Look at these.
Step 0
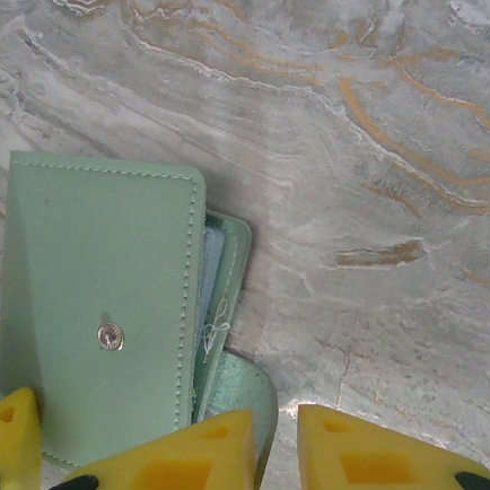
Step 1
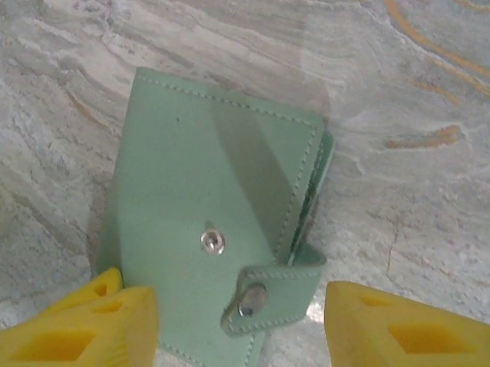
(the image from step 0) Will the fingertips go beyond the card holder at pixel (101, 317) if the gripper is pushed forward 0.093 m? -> Yep
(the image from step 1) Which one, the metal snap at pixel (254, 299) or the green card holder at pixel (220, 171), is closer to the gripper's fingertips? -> The metal snap
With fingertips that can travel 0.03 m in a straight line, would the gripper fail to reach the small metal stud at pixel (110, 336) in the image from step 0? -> Yep
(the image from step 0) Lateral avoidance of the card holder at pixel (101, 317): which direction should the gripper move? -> Right
